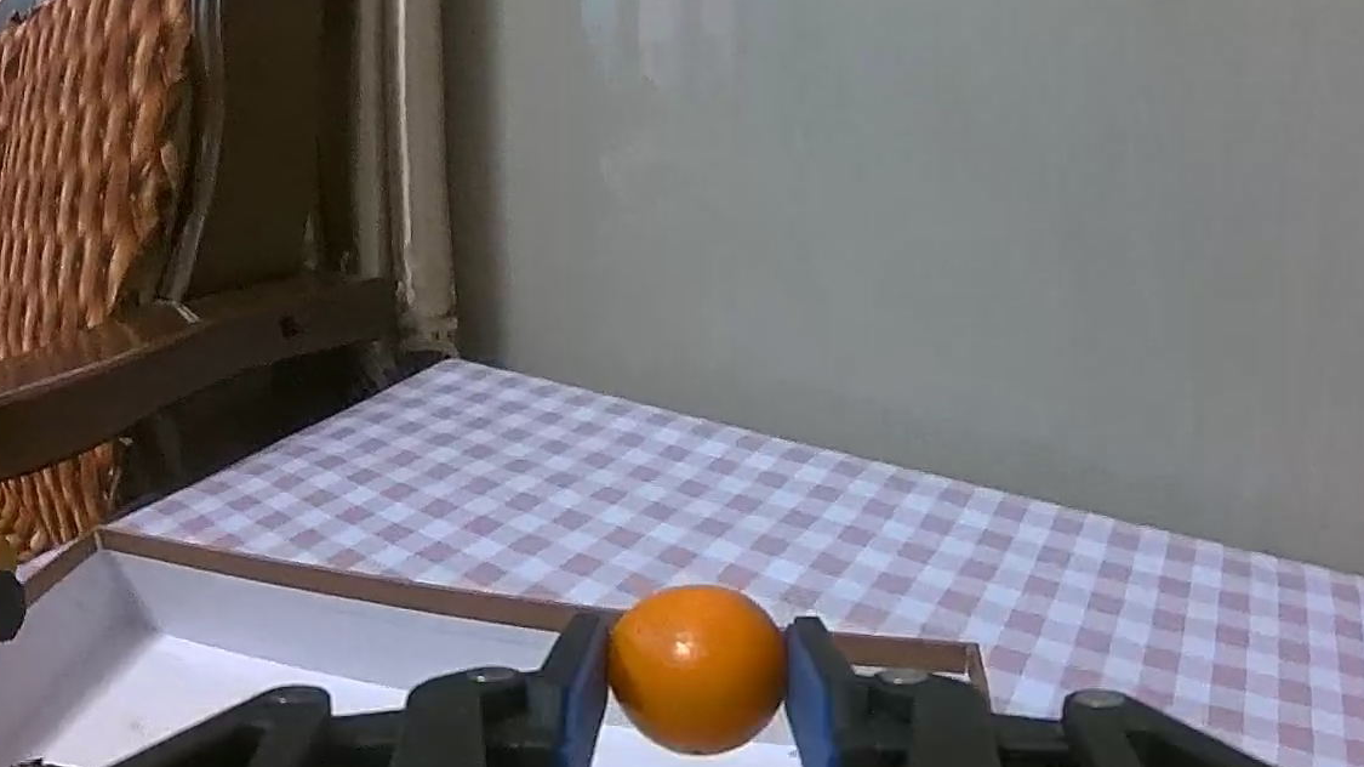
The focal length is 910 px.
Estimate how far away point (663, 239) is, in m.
0.576
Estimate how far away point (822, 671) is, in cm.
11.5
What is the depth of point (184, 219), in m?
0.527
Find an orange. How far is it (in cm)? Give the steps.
Location: (695, 659)
Edge pixels: (696, 586), (696, 754)
Size in pixels = 754 - 586 = 168 px
Real size: about 2.6 cm
Distance = focal length * real size / size in pixels = 910 * 2.6 / 168 = 14.1 cm
